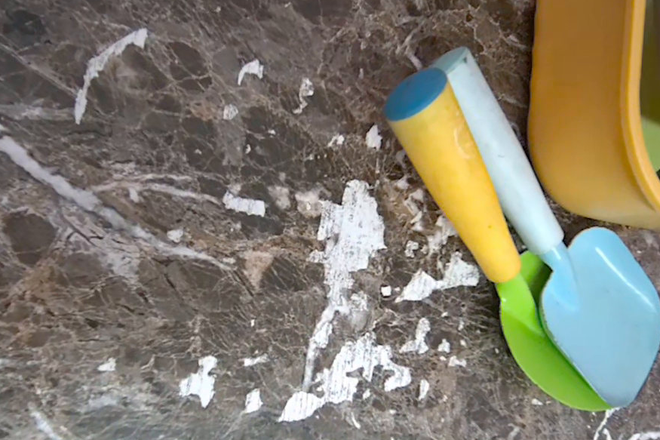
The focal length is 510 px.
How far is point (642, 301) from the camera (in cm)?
27.9
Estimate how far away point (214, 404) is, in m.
0.21
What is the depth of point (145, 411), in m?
0.20
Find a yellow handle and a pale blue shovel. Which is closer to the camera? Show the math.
Yellow handle: at (434, 135), depth: about 18.8 cm
Pale blue shovel: at (600, 308), depth: about 27.1 cm
Compare the depths: 18.8 < 27.1
Closer to the camera: yellow handle
